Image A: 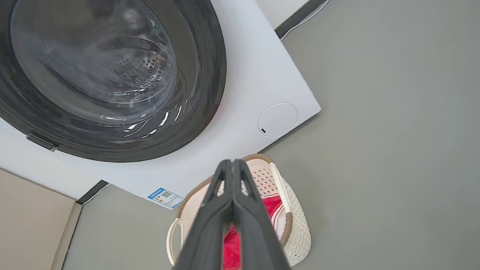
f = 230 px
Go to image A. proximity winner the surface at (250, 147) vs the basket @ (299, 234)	the basket @ (299, 234)
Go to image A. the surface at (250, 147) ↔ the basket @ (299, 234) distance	32.7 centimeters
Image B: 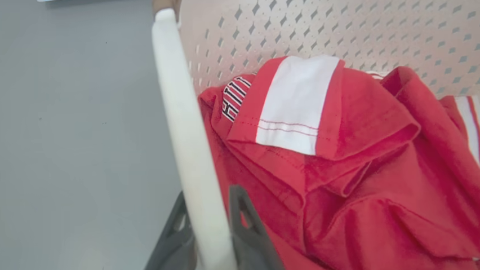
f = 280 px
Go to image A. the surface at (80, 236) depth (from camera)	127.6 centimeters
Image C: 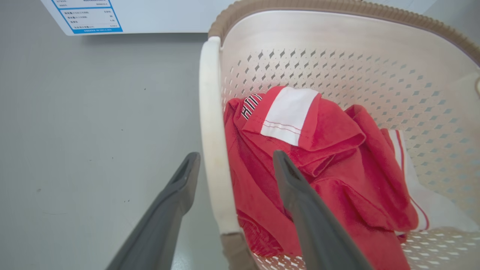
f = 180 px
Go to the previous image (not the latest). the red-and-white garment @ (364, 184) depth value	17.8 centimeters
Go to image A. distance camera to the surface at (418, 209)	40.5 centimeters
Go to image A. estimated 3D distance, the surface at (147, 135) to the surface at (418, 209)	59.4 centimeters
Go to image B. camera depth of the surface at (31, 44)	27.1 centimeters
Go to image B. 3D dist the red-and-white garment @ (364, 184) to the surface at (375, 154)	2.0 centimeters
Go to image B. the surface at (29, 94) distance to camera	24.8 centimeters
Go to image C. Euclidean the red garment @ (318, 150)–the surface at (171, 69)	24.9 centimeters
